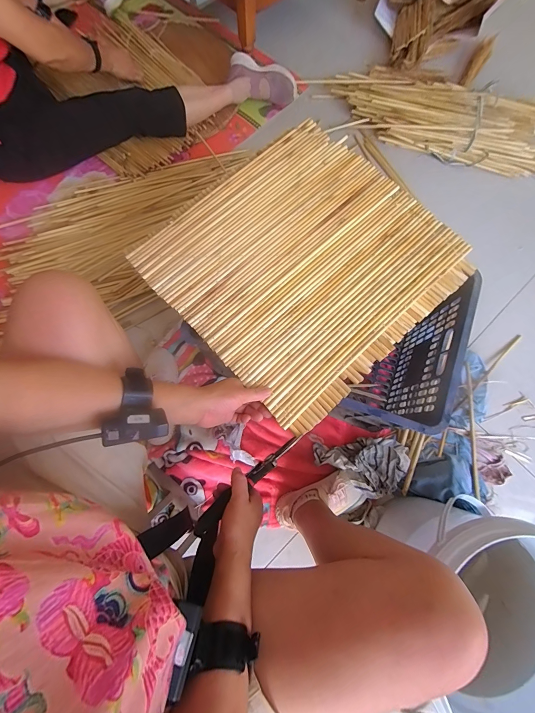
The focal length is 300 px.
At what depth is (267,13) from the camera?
1409 mm

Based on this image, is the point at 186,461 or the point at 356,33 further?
the point at 356,33

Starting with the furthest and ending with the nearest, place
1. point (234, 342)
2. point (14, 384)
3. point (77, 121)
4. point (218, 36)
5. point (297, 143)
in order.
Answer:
point (218, 36), point (77, 121), point (297, 143), point (234, 342), point (14, 384)

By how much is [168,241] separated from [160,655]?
57.6cm

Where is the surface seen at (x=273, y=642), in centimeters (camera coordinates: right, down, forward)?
(0.6, 30.1, 31.5)

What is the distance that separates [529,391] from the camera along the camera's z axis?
809mm

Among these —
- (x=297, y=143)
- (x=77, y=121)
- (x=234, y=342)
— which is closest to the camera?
(x=234, y=342)

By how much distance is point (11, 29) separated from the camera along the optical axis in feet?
2.241

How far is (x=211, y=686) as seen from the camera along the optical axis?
280 millimetres

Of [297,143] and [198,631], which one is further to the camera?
[297,143]

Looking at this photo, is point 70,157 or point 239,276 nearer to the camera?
point 239,276

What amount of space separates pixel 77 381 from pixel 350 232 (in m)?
0.517

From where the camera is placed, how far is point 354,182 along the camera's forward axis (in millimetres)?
598

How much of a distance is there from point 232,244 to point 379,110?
2.899 feet

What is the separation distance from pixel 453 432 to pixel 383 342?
420 millimetres

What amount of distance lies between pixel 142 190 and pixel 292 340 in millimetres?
791

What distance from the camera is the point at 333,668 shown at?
28.9cm

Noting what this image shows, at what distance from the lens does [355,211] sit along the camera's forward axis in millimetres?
587

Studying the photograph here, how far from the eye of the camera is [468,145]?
978mm

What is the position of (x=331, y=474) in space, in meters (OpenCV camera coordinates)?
(0.154, 0.283, 0.718)

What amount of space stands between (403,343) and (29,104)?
47.50 inches

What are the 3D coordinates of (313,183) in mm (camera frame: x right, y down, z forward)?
(93, -347, 602)

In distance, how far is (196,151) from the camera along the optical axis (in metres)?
1.015
